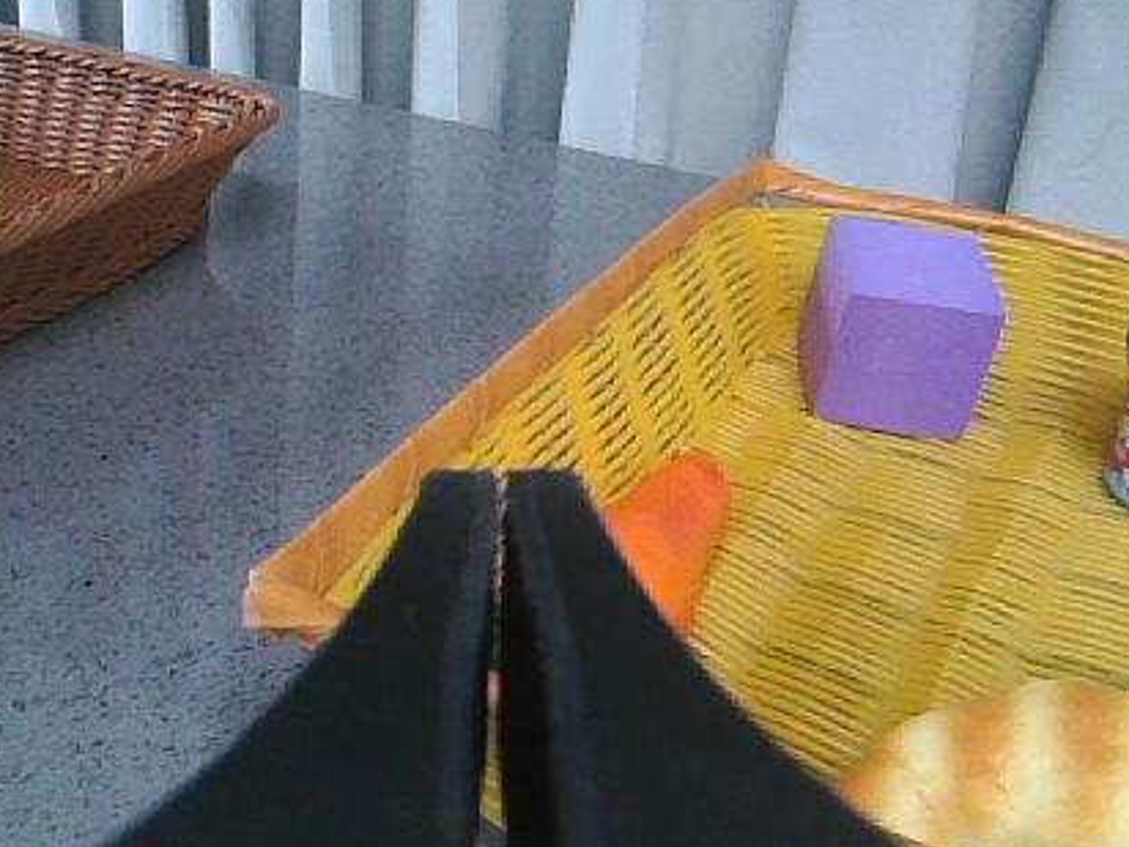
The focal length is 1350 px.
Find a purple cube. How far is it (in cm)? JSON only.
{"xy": [902, 319], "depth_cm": 49.5}
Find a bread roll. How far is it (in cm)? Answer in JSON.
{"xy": [1053, 785], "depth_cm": 29.7}
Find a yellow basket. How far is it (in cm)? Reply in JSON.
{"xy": [897, 574], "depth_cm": 44.1}
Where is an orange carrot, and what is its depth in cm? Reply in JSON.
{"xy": [670, 519], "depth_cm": 39.9}
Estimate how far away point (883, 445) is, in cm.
51.1
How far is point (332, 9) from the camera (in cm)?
86.1
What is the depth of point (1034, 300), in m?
0.56
